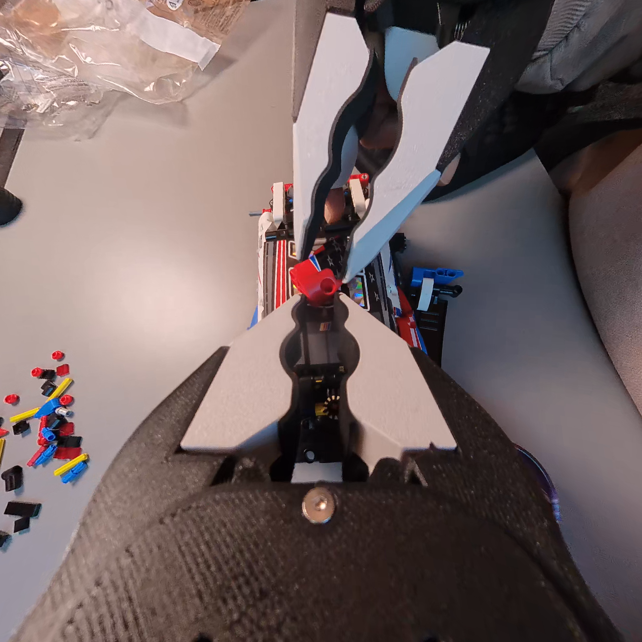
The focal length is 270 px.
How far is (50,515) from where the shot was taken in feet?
0.64

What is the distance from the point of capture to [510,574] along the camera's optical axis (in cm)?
4.2

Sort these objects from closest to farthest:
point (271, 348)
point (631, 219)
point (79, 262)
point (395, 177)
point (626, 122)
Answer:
point (271, 348), point (395, 177), point (631, 219), point (79, 262), point (626, 122)

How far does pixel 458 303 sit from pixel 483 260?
48 millimetres

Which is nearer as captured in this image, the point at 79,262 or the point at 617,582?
the point at 617,582

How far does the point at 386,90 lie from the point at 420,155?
0.217 ft

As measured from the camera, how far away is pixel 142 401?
217 mm

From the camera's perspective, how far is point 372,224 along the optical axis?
12.5 cm

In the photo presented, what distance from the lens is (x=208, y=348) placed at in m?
0.23

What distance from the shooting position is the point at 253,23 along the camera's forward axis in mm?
389

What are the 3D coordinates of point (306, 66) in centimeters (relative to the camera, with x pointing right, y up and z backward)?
(-0.7, 11.1, -11.8)

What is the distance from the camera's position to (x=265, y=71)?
349 mm

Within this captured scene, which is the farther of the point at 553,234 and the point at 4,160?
the point at 4,160

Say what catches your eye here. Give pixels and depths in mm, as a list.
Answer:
- half-built racing car (274,274): 166 mm
- grey table (145,243): 272 mm

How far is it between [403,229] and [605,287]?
152mm

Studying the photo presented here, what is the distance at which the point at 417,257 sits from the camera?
0.780ft

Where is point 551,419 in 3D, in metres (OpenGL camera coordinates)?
(0.159, -0.068, -0.185)

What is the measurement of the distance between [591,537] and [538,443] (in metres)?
0.05
